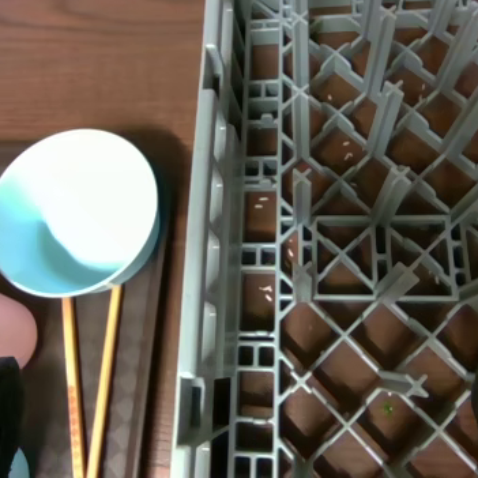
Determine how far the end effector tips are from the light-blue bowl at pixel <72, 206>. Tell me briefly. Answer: It measures 28.3 cm.
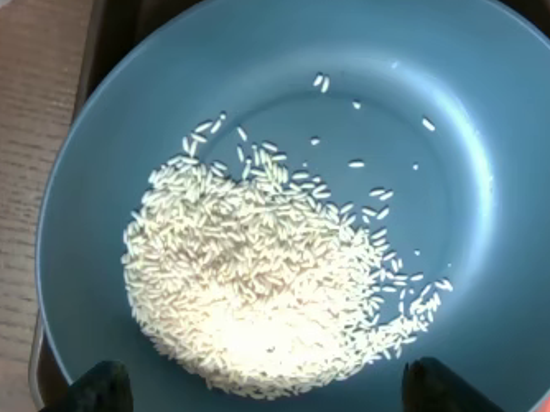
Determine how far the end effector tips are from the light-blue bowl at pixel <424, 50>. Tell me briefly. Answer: It measures 14.0 cm.
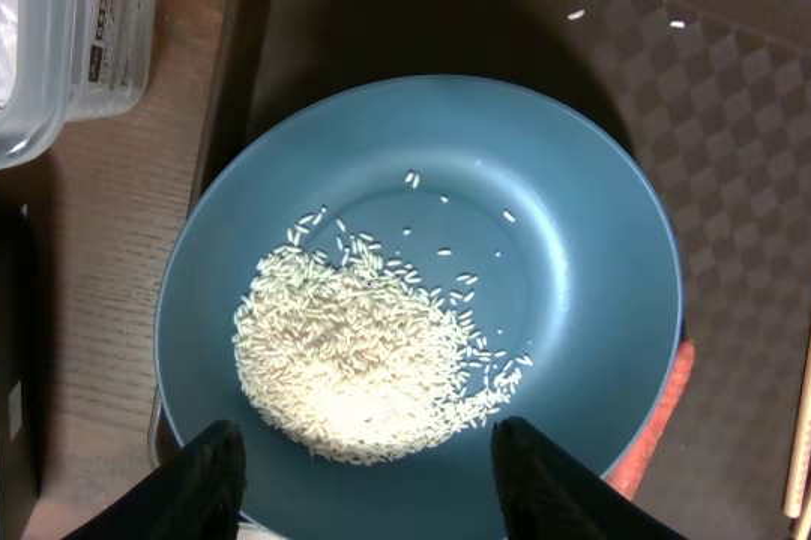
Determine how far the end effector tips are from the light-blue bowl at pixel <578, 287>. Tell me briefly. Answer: It measures 15.9 cm.
